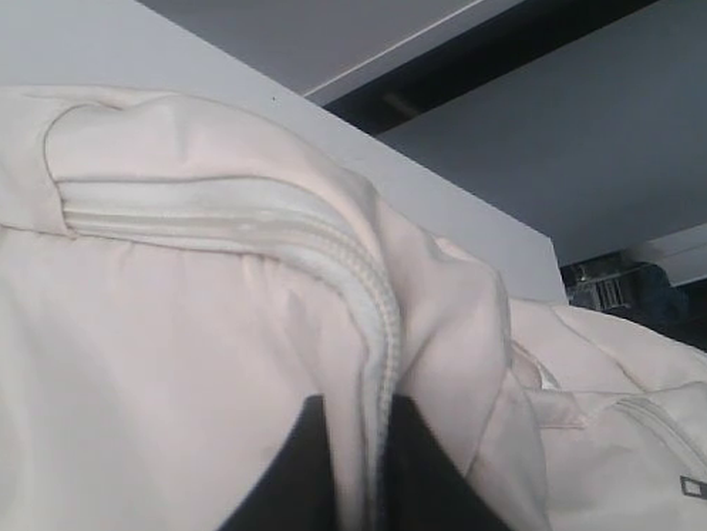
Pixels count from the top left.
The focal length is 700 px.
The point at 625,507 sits 35.9cm from the camera.
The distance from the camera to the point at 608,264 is 254.6cm.
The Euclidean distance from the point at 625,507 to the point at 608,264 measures 232.5cm.
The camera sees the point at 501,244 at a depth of 73.5cm.
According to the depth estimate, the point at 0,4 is 32.3cm from the camera.
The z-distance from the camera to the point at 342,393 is 11.3cm.
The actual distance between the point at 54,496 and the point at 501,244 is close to 59.3cm.
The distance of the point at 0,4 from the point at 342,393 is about 29.9cm.
